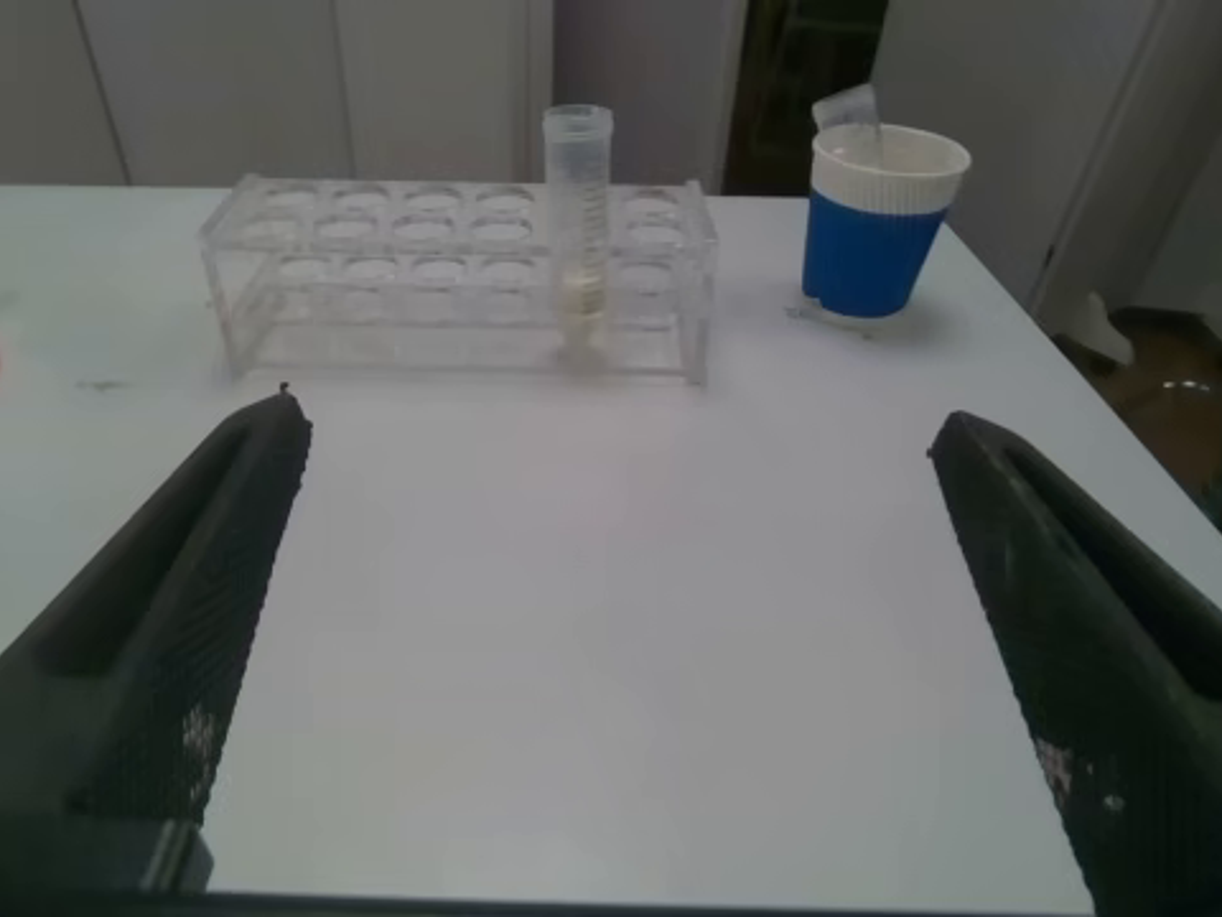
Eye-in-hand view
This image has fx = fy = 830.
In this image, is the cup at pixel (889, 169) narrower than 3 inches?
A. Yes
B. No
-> A
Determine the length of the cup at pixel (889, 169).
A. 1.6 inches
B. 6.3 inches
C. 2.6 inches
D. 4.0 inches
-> D
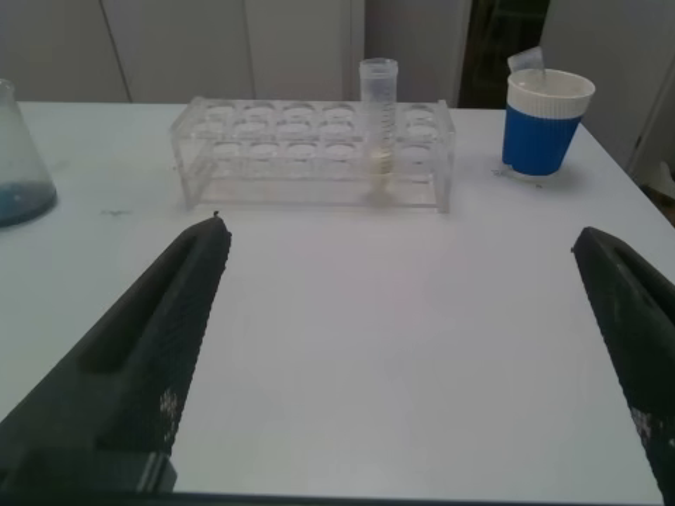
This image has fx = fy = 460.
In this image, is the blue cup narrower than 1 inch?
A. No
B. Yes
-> A
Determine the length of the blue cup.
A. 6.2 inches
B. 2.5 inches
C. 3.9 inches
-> C
